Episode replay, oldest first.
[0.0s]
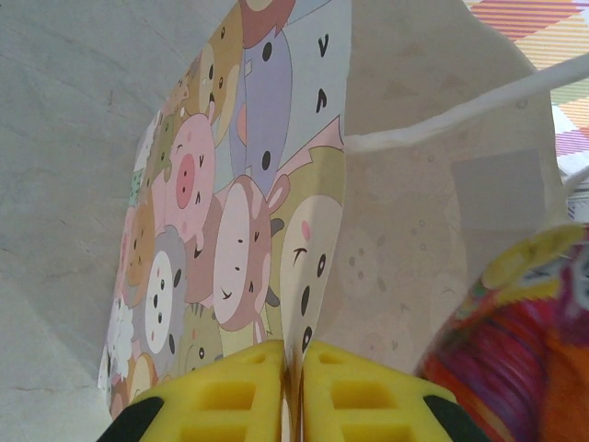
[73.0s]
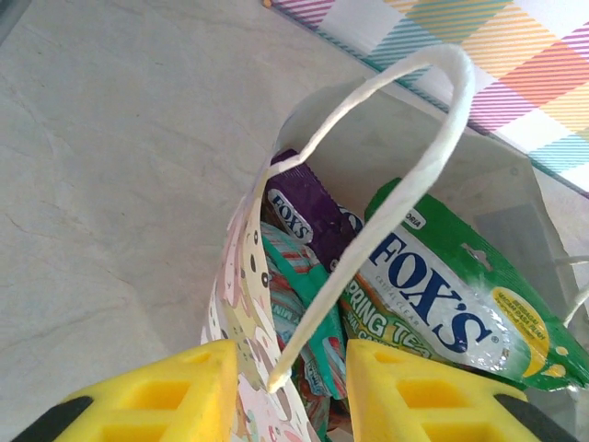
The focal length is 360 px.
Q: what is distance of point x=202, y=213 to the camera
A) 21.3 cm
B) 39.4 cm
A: B
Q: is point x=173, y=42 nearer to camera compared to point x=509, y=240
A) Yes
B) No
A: B
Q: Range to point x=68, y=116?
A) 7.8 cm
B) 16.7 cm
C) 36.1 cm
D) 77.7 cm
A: C
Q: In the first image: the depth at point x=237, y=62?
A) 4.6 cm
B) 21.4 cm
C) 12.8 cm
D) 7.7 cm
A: C
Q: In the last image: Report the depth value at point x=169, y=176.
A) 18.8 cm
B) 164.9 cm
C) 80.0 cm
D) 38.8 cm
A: D
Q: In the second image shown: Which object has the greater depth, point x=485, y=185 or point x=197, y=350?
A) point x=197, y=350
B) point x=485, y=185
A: B
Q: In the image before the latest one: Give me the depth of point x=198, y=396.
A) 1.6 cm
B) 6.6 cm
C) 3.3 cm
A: B
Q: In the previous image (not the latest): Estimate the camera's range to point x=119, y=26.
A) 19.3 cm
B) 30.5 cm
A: B
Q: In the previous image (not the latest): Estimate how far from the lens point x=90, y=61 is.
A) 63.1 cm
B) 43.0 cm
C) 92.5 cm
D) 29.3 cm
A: D
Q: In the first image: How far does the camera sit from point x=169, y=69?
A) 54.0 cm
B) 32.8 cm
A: B
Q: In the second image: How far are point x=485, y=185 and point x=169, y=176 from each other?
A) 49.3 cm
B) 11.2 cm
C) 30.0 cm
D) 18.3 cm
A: C
